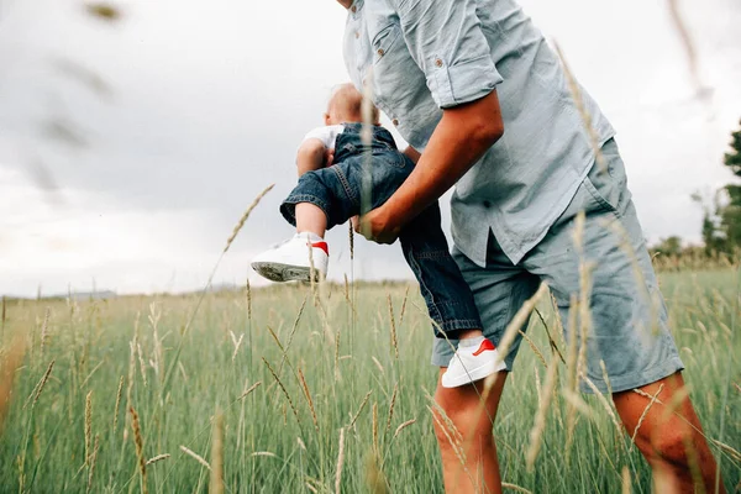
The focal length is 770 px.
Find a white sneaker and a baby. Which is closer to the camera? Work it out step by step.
White sneaker: pixel (294, 259), depth ≈ 112.0 cm
Baby: pixel (346, 203), depth ≈ 128.3 cm
Comparison: 112.0 < 128.3
Closer to the camera: white sneaker
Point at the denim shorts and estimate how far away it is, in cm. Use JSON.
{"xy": [610, 278], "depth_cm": 107.5}
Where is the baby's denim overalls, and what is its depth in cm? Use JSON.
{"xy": [411, 237], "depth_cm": 129.4}
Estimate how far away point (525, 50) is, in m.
1.13
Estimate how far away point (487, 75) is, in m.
1.00
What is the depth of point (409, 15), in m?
1.03
